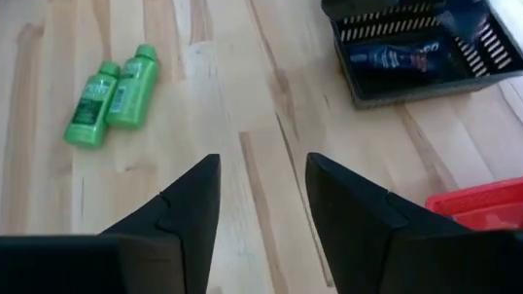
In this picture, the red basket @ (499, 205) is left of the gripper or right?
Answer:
right
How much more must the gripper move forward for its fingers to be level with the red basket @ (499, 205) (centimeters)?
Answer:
12.9
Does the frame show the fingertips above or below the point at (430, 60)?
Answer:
below
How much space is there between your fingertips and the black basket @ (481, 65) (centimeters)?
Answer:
31.9
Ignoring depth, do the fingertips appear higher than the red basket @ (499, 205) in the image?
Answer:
yes
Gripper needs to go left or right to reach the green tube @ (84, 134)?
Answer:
left
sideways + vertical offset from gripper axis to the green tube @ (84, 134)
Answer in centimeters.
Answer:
left: 16.6; down: 7.1
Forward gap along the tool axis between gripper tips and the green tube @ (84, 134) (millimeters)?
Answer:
193
